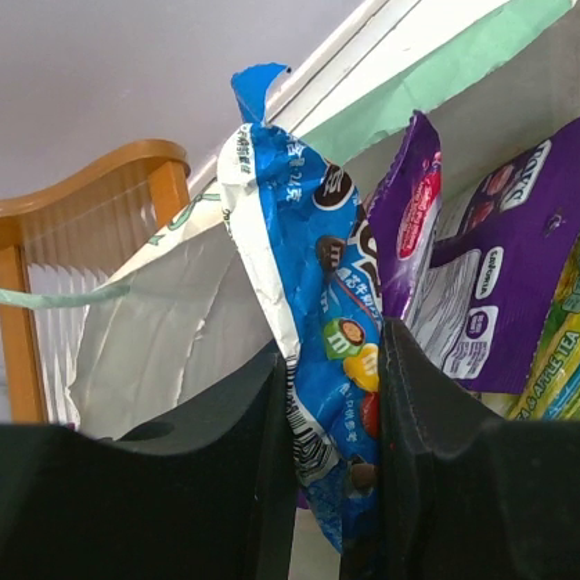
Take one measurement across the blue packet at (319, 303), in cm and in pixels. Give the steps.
Actual size ≈ 8.0 cm
Edges: (269, 126), (377, 502)
Size in pixels = √((377 - 269)² + (502 - 126)²) = 391 px
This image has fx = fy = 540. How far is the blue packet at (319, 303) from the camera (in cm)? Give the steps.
Depth = focal length · actual size / size in pixels = 540 · 8.0 / 391 = 11.0 cm
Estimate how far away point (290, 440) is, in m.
0.110
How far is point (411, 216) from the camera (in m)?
0.176
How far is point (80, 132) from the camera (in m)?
0.376
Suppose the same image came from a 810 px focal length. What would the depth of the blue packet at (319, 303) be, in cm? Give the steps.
Depth = focal length · actual size / size in pixels = 810 · 8.0 / 391 = 16.6 cm
